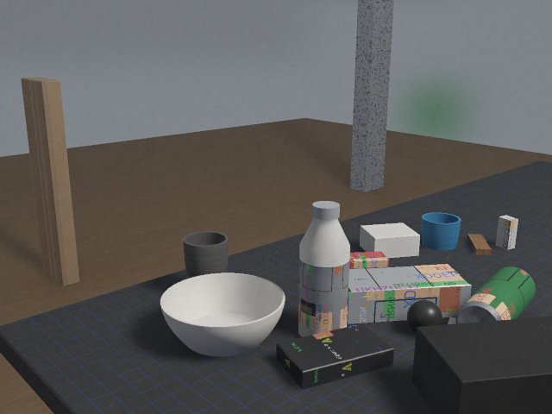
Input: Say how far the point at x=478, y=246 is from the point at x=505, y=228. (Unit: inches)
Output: 2.2 in
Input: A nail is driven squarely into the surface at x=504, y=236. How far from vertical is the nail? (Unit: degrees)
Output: 89 degrees
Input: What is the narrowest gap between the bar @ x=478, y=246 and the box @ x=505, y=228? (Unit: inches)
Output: 0.7 in
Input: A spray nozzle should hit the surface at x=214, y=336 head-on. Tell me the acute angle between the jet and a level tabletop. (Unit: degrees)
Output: 18 degrees
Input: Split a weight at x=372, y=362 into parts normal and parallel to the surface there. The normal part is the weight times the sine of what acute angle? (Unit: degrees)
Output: 0 degrees
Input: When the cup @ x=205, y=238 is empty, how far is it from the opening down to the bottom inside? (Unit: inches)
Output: 2.9 in
